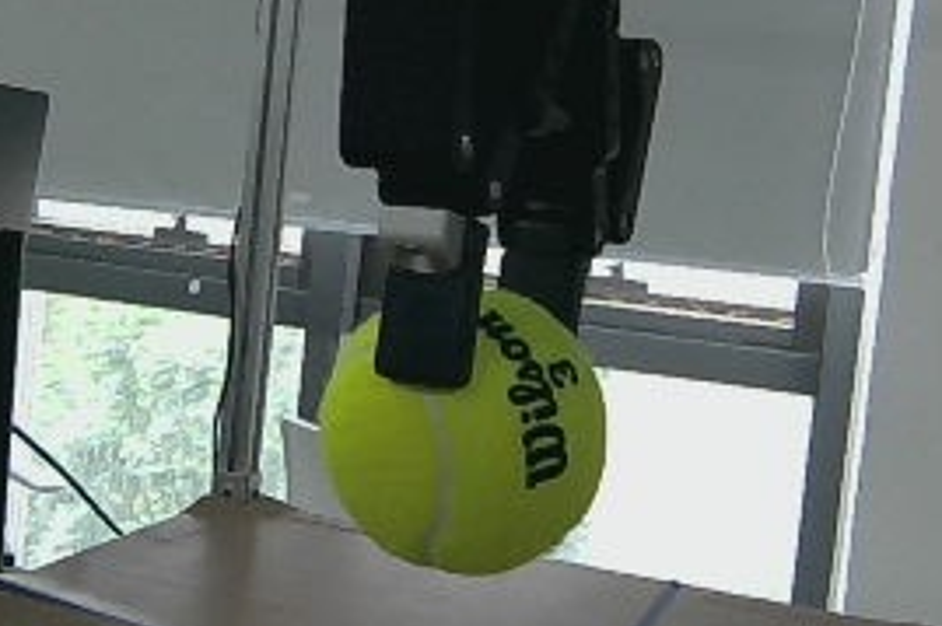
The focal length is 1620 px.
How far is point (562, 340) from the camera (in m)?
0.38
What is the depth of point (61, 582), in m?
1.11
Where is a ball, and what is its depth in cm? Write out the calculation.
Pixel: (471, 477)
Endpoints: (329, 473), (603, 402)
Size in the image = √((603 - 329)² + (473 - 402)²) = 283 px
Actual size ≈ 6.5 cm
Depth = focal length × actual size / size in the image = 1620 × 6.5 / 283 = 37.2 cm
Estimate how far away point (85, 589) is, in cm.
110.8
